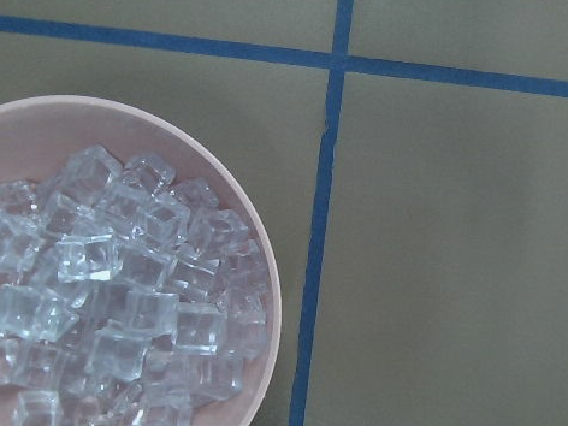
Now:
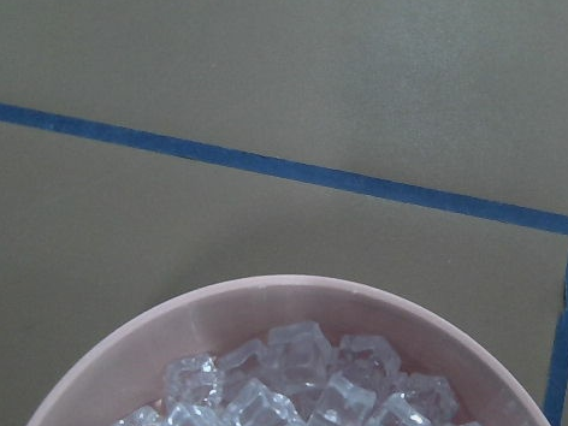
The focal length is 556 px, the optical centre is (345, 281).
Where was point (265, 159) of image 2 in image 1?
[70, 26]
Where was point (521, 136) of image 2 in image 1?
out of view
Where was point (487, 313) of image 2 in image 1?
[265, 138]
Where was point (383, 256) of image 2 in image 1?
[177, 100]
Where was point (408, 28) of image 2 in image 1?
out of view
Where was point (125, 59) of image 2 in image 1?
out of view
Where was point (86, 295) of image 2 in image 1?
out of view
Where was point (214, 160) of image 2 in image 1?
[28, 31]
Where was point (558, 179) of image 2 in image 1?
[315, 22]
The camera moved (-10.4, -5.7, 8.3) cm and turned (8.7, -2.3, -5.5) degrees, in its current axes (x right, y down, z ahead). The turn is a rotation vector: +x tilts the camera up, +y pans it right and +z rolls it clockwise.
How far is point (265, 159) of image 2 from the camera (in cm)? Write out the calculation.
Match in image 1: (70, 26)
Lens distortion: small
With the camera's turn undone = (70, 26) rotated by (-8.7, 2.3, 5.5) degrees = (132, 104)
Shift in x = 132 − 265 = -133 px
Pixels from centre = 132 − 345 = -213 px
Depth = (focal length × move right − pixels from centre × move ahead) / shift = (556 × (-10.4) − (-213) × 8.3) / (-133) = (-5782.4 − (-1767.9)) / (-133) = -4014.5 / (-133) = 30.2 cm
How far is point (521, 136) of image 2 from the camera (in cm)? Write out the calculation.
Match in image 1: out of view, so can't triangulate
Estimated depth ≈ 29.7 cm
